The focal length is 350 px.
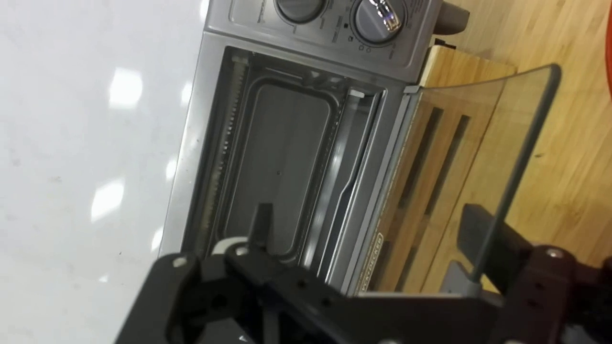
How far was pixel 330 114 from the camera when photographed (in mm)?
520

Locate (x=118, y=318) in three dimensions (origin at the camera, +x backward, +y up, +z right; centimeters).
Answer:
(-64.8, -26.8, -34.6)

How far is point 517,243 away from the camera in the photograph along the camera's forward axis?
0.126m

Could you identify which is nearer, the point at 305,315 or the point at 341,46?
the point at 305,315

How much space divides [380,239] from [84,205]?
0.539m

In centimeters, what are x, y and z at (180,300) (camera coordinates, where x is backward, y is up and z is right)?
(-9.2, -3.3, -3.3)

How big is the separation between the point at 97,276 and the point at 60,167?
20.4 centimetres

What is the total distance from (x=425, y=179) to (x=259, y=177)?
0.304 m

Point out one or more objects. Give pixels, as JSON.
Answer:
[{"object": "lowered glass door", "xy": [477, 143]}]

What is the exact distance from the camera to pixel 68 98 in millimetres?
572

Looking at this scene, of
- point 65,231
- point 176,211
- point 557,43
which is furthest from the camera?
point 65,231

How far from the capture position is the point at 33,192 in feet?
1.988

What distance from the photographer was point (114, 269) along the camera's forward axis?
630mm

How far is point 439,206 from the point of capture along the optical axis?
0.958ft

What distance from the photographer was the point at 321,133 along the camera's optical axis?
528 mm

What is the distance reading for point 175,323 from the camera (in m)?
0.084

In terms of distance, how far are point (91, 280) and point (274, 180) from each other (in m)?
0.394

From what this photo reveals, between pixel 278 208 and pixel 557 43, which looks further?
pixel 278 208
